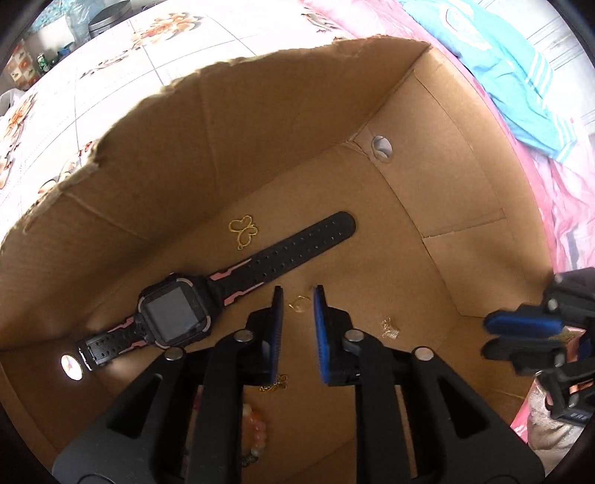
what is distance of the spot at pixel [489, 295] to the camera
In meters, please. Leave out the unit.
0.139
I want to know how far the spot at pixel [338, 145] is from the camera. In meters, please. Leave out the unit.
0.176
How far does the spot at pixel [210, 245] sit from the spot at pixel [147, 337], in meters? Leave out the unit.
0.073
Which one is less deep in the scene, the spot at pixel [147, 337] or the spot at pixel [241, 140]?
spot at pixel [241, 140]
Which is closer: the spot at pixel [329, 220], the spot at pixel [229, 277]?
spot at pixel [229, 277]
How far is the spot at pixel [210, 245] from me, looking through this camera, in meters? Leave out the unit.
0.137
